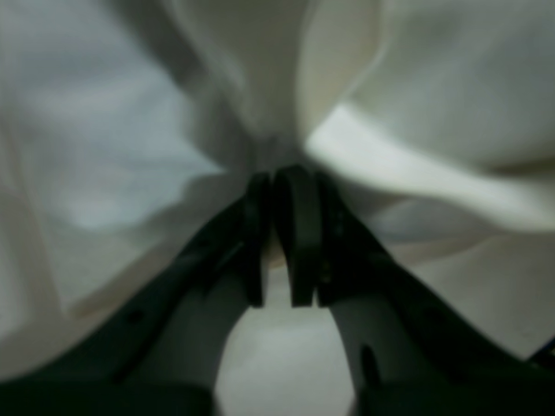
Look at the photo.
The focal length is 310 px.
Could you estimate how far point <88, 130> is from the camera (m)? The distance between the lens and point <88, 130> is 0.118 metres.
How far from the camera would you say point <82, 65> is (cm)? In camera coordinates, point <82, 65> has a depth of 11.6 centimetres.
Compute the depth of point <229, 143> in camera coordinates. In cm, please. From where the picture was taken, point <229, 143> is about 11.8 centimetres away.
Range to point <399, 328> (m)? The distance from the camera to point <399, 328> is 0.061 metres.
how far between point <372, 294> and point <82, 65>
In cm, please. distance from point <372, 294> to point <82, 65> is roughly 12.5 centimetres
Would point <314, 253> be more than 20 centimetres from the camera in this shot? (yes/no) No.
